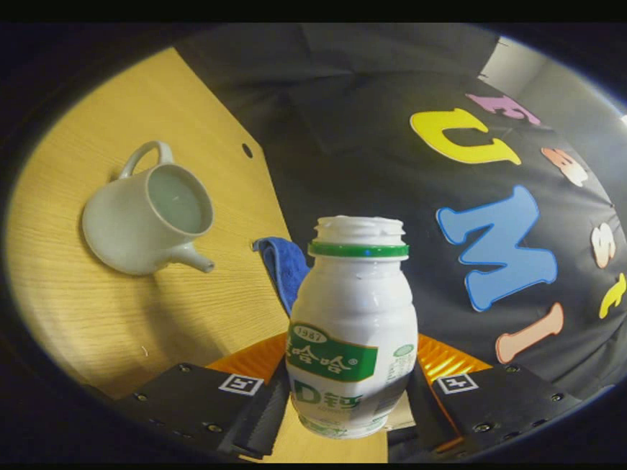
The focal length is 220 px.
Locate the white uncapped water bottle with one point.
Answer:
(351, 330)

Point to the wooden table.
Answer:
[89, 322]

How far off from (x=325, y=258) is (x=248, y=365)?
74 mm

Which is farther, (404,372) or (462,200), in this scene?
(462,200)

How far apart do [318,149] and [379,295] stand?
636 millimetres

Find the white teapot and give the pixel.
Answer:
(150, 211)

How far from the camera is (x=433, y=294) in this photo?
0.475 metres

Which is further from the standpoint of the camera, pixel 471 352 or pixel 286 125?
pixel 286 125

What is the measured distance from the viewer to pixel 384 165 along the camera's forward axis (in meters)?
0.567

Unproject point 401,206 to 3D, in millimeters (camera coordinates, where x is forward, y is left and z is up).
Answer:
(537, -227, 91)

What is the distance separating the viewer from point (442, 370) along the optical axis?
0.069 metres

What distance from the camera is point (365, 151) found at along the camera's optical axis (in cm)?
58.7

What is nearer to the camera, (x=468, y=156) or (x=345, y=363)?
(x=345, y=363)

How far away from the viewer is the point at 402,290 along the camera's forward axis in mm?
85

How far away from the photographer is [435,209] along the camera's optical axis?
512 millimetres

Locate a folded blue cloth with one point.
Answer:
(283, 268)

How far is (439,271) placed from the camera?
480 mm

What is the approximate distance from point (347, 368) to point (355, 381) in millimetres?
10

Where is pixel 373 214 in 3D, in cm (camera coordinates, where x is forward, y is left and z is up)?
(55.0, -15.3, 6.4)

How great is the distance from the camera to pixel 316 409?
0.077 meters

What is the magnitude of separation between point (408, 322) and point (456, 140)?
69.5cm
